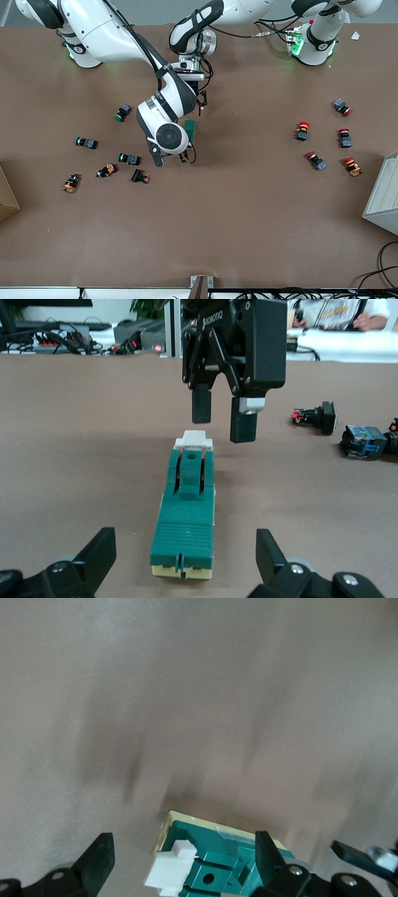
Hey, is the white lever at (170, 869) within 43 mm of your fingertips right now?
Answer:
yes
